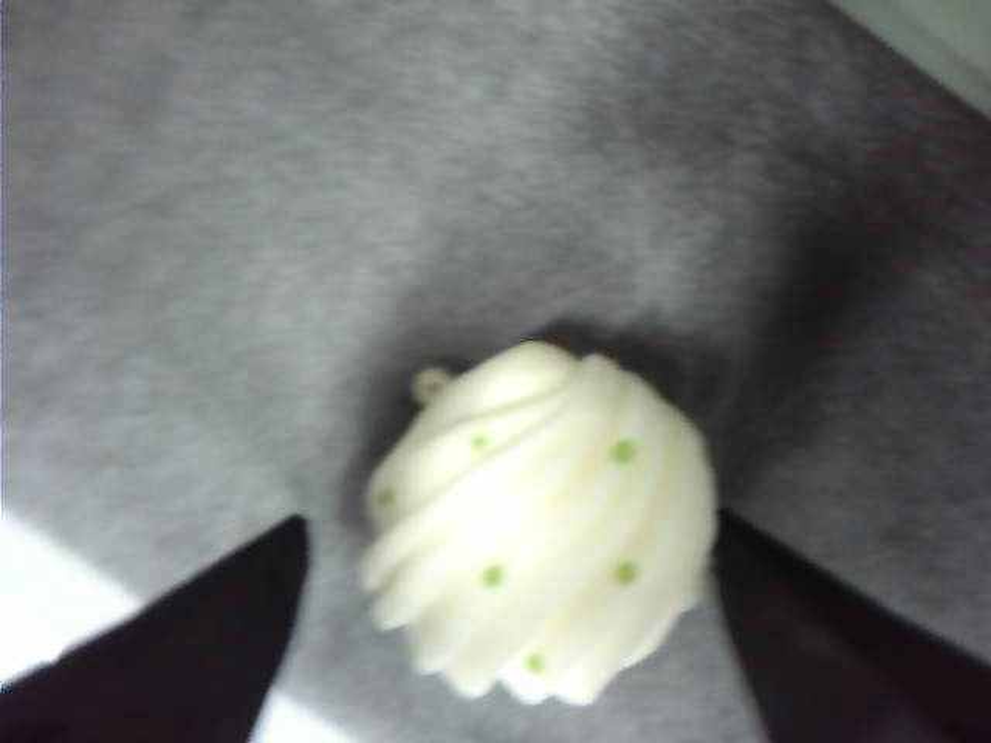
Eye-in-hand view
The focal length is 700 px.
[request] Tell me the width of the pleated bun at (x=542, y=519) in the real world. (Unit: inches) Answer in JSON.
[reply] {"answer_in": 2.2}
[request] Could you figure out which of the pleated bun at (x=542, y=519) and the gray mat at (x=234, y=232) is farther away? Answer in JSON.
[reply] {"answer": "gray mat"}
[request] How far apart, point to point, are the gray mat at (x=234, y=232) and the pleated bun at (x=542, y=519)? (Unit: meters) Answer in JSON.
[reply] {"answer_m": 0.073}
